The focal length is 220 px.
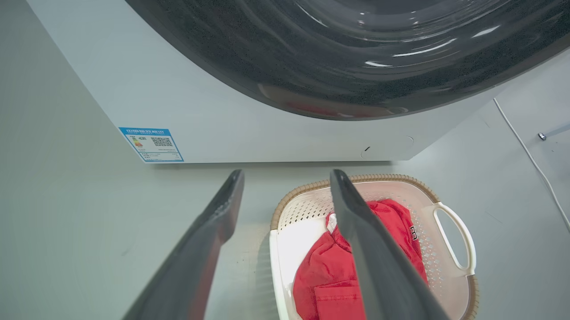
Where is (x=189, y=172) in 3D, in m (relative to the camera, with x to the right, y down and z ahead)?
(-0.197, 0.005, 0.446)

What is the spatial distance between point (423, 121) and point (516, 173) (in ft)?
2.267

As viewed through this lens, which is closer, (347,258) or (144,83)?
(144,83)

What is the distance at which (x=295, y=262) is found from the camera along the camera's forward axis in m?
0.392

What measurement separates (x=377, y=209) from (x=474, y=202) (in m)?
0.452

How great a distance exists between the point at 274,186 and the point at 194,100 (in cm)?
25.1

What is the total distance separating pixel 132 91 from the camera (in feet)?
0.811

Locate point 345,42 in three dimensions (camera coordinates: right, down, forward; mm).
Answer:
(59, -126, 210)

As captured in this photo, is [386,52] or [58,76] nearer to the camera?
[386,52]

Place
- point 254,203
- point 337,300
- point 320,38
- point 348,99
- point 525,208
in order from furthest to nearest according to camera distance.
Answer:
point 525,208 → point 254,203 → point 337,300 → point 348,99 → point 320,38

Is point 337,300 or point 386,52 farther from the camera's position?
point 337,300

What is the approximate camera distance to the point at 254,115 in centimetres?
31.2

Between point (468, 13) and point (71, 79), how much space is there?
2.353 ft

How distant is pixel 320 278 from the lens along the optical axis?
352 millimetres

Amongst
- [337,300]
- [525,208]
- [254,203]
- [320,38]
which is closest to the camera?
[320,38]

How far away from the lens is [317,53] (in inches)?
8.11

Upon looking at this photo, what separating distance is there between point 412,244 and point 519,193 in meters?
0.661

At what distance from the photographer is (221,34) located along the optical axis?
17.2 cm

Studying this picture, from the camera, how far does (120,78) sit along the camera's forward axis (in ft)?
0.752

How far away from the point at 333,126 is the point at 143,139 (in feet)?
1.001

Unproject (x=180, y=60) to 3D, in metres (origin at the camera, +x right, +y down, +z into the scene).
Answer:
(-0.107, -0.112, 0.218)

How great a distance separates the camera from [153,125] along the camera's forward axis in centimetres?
30.6

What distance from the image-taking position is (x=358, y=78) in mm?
234
